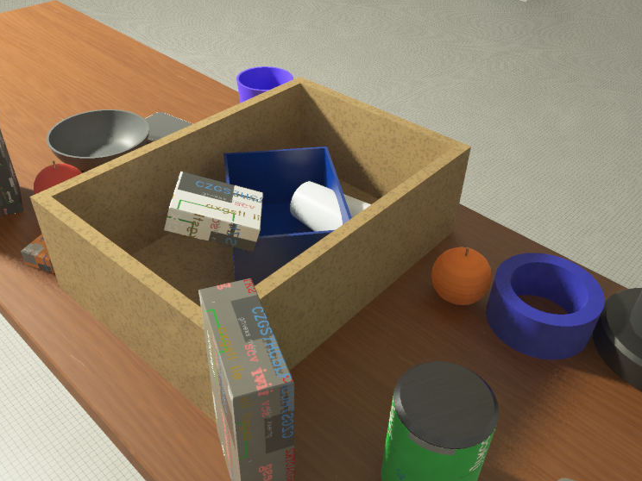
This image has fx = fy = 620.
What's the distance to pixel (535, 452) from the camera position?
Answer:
52.8 centimetres.
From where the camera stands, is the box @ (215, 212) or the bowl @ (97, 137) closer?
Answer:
The box.
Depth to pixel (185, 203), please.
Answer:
58.3 centimetres.
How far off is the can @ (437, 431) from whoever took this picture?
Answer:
41.4 centimetres.
